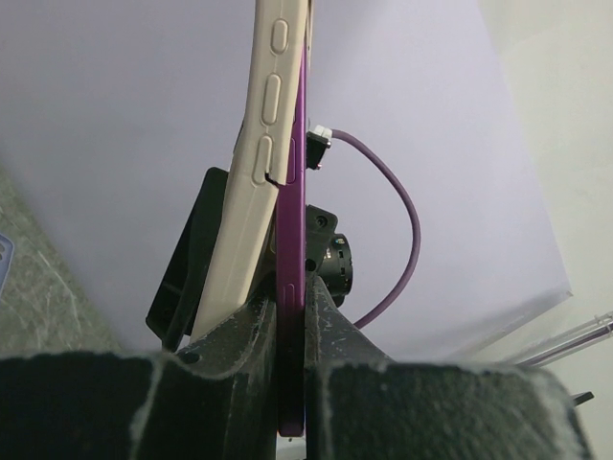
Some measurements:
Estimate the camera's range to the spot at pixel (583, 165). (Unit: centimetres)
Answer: 80.5 centimetres
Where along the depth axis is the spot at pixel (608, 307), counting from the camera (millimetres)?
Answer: 882 millimetres
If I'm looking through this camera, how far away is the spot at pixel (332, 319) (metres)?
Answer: 0.098 metres
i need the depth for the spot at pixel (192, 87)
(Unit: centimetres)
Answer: 72.8 centimetres
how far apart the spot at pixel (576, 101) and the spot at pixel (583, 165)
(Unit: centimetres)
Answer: 12.7 centimetres
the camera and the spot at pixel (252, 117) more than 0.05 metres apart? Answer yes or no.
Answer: yes
